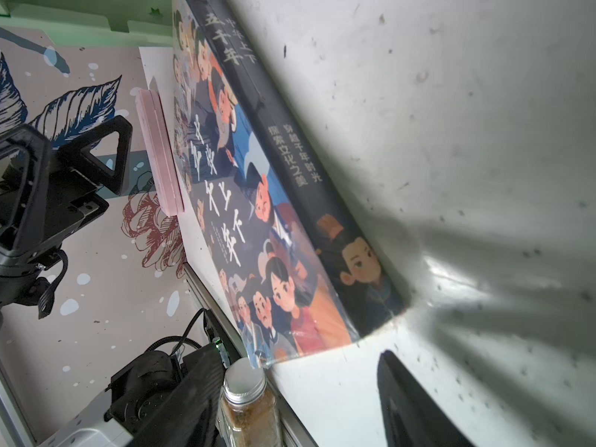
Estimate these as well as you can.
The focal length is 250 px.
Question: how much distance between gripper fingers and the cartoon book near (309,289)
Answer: 29 millimetres

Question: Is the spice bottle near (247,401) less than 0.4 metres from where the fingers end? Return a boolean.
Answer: True

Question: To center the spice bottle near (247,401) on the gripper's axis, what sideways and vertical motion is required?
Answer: 48 millimetres left, then 167 millimetres down

